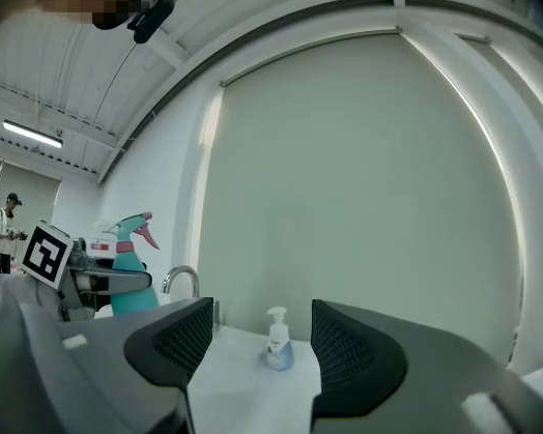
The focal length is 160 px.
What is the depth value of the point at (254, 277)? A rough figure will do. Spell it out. Sixty-one centimetres.
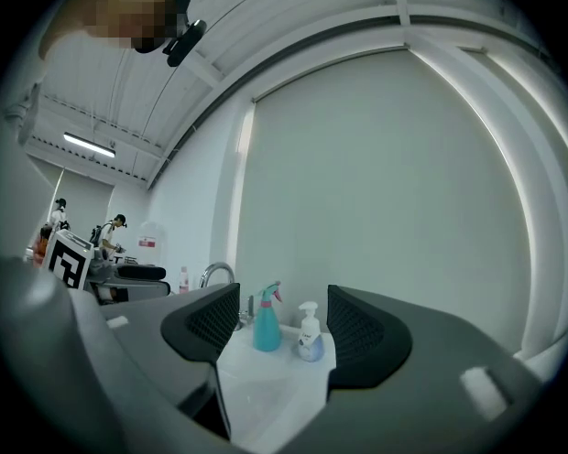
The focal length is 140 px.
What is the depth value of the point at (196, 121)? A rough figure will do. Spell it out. One hundred forty centimetres.
